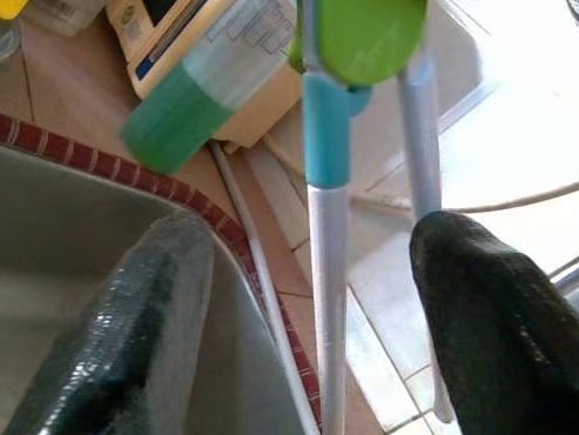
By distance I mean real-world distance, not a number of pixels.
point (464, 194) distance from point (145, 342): 38.8 cm
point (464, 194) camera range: 40.9 cm
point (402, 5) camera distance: 7.7 cm
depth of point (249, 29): 32.9 cm
